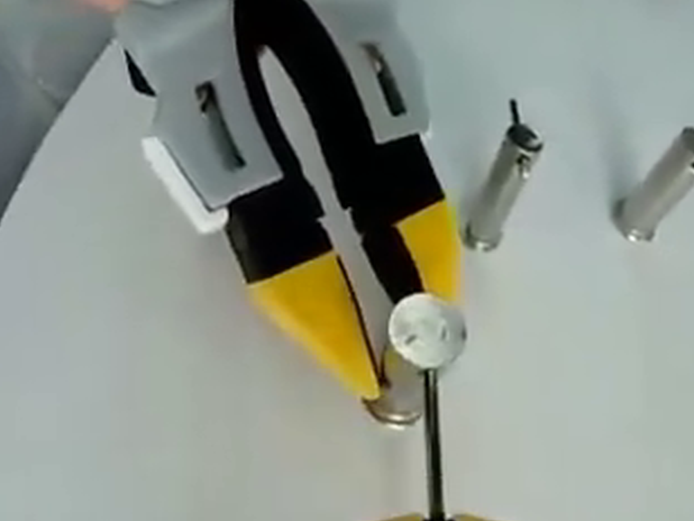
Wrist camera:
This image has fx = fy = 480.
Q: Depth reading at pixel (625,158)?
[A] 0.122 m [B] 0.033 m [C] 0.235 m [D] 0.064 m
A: [C]
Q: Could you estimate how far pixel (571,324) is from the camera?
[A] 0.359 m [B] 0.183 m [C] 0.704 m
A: [B]
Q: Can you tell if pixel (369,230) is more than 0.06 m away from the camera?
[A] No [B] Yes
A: [B]
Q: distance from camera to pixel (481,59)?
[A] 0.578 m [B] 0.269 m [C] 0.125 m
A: [B]
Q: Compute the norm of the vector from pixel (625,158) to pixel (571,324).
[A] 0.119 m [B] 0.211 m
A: [A]
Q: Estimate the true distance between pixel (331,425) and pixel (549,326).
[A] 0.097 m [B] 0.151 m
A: [A]
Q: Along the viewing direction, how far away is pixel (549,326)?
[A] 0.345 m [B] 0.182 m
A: [B]
